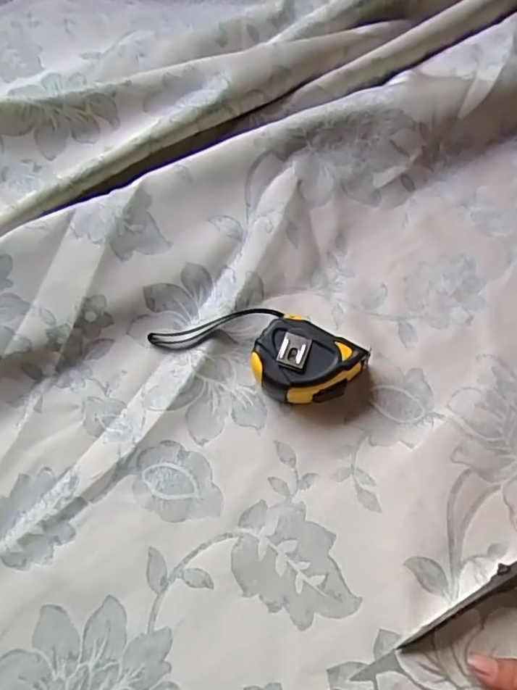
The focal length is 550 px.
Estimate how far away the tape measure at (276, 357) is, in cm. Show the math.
Edge pixels: (148, 335), (369, 356)
Physical size ~ 19.0 cm
Size in the image = sqrt((369 - 148)**2 + (356 - 335)**2) = 222 px
Distance = focal length * physical size / size in the image = 550 * 19.0 / 222 = 47.1 cm
